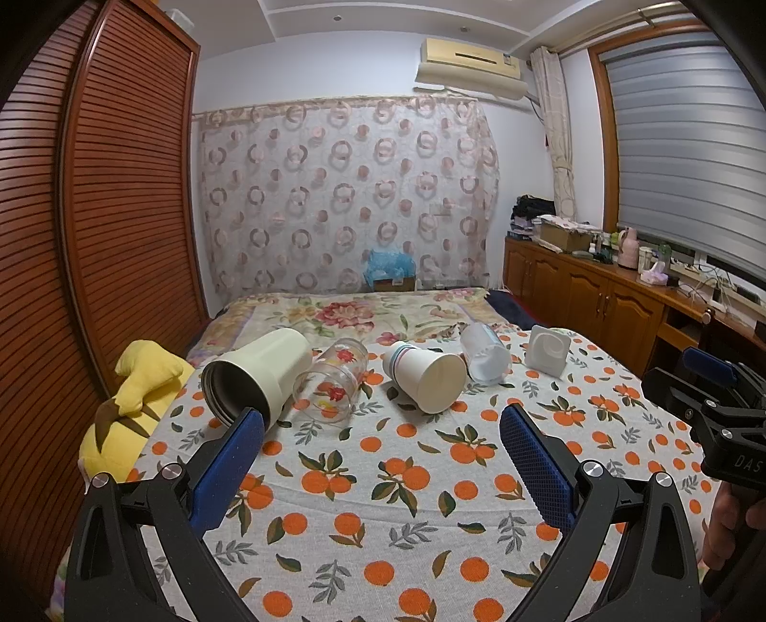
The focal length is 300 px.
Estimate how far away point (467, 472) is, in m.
0.24
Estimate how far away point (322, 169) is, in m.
1.90
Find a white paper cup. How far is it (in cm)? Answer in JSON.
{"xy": [426, 376], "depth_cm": 29.6}
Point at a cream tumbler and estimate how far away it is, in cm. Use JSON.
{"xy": [259, 373], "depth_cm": 26.2}
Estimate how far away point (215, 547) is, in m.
0.15
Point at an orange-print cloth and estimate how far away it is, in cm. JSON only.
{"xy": [383, 479], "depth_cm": 23.8}
